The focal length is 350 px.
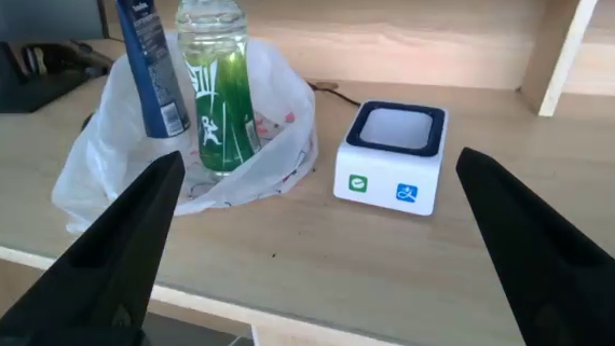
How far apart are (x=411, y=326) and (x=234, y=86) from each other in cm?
25.5

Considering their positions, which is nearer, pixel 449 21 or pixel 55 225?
pixel 55 225

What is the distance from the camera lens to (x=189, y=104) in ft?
1.628

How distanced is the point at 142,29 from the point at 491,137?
438mm

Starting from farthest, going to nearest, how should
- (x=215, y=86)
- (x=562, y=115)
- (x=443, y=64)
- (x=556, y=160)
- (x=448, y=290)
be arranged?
(x=443, y=64), (x=562, y=115), (x=556, y=160), (x=215, y=86), (x=448, y=290)

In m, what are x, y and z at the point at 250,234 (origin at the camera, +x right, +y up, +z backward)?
(-0.054, -0.058, -0.329)

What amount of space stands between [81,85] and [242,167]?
548 mm

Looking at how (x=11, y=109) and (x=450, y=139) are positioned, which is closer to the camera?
(x=450, y=139)

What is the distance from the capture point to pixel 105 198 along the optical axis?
337 mm

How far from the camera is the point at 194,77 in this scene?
0.330 m

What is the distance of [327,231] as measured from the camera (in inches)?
12.94

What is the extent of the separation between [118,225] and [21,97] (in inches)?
29.05

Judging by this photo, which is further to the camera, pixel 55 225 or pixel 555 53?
pixel 555 53

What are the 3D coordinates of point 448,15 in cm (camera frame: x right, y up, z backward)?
(22.2, 24.9, -56.3)

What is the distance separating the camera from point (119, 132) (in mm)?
400

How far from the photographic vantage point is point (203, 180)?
0.385 m

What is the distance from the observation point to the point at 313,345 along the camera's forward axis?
0.267 m

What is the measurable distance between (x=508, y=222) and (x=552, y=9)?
546 mm

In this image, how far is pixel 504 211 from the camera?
100mm

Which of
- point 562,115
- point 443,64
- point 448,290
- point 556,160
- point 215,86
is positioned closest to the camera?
point 448,290

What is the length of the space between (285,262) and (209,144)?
0.150 metres

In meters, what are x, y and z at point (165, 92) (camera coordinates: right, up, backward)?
(-0.165, 0.094, -0.403)

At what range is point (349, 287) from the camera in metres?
0.280
